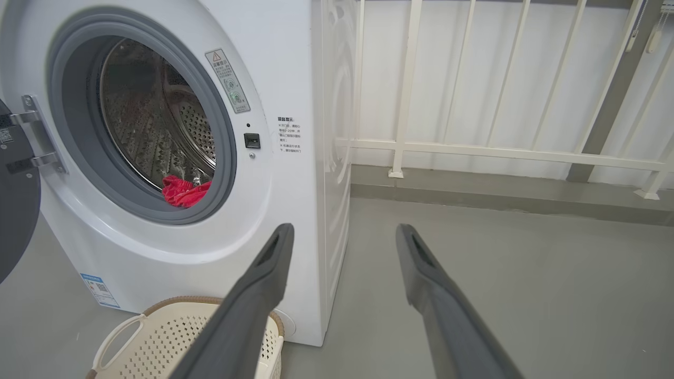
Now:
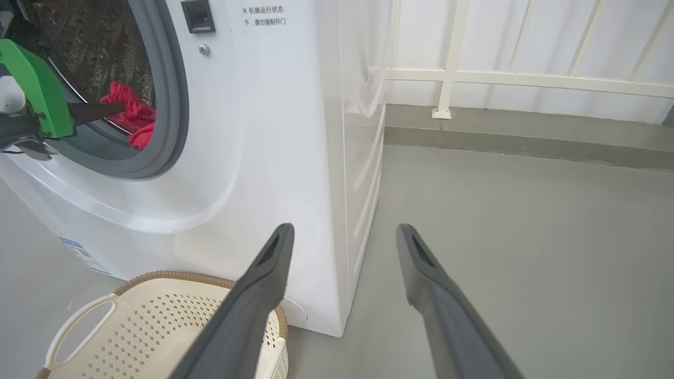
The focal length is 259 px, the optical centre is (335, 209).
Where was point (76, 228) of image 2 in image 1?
[106, 264]
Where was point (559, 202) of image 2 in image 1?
[486, 241]
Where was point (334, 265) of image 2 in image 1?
[318, 281]
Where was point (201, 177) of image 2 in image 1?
[232, 223]
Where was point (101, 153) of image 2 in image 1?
[151, 206]
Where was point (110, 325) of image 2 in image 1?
[137, 340]
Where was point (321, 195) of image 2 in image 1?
[312, 233]
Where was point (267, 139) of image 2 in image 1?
[283, 202]
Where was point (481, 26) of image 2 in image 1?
[421, 110]
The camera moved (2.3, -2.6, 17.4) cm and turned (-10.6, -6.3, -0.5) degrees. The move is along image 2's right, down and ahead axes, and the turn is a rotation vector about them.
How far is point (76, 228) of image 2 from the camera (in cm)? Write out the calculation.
Match in image 1: (106, 264)
Lens distortion: too large to triangulate
Estimated depth ≈ 44.4 cm
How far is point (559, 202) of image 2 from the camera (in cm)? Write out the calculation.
Match in image 1: (486, 241)
Lens distortion: too large to triangulate
Estimated depth ≈ 71.6 cm
